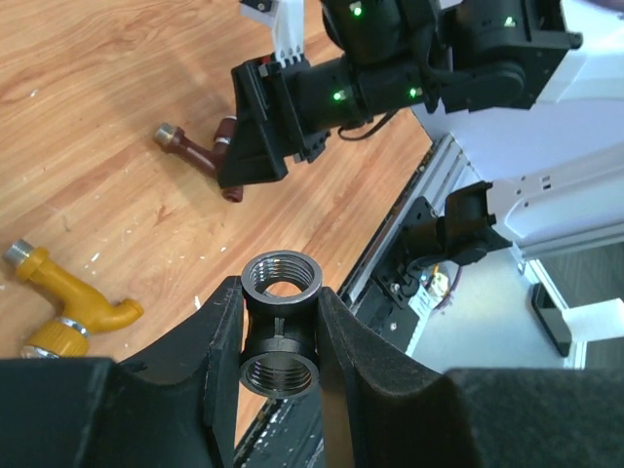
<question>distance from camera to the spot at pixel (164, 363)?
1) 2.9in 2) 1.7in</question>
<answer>1)</answer>
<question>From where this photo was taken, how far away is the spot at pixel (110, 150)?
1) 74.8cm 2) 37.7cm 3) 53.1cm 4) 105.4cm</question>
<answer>2)</answer>
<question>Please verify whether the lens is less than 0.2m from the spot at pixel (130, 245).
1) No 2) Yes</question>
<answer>1)</answer>
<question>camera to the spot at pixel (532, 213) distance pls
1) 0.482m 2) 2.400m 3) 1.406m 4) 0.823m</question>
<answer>1)</answer>
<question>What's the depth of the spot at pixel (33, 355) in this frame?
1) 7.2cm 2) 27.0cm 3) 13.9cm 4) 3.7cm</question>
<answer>2)</answer>
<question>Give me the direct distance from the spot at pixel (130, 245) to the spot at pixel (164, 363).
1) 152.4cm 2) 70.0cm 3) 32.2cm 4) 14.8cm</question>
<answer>3)</answer>
